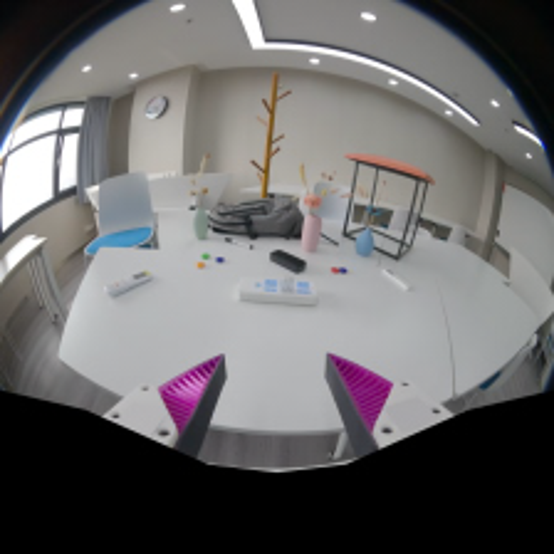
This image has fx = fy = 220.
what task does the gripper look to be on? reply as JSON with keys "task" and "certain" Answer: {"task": "tabletop manipulation, probably picking up or moving small items", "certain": false}
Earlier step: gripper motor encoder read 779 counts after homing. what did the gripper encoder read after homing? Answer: 779 counts
i need the depth for the spot at 95,231 Answer: 2.53 m
Give me the depth of the white power strip at 280,290. Answer: 0.59 m
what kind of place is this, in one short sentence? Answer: It looks like an office or meeting room with white tables.
Tell which is farther away: the spot at 218,283 or the spot at 359,152. Answer: the spot at 359,152
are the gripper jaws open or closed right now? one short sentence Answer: The gripper jaws are open with nothing between them.
